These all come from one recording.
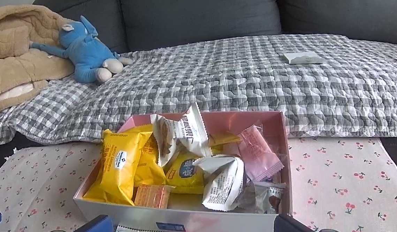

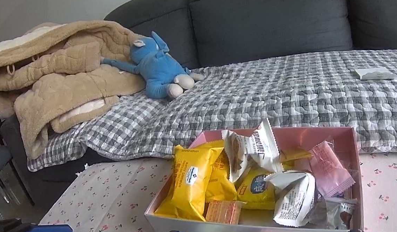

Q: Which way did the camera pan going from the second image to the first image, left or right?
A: Right
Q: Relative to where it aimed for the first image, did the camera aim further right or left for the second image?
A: Left
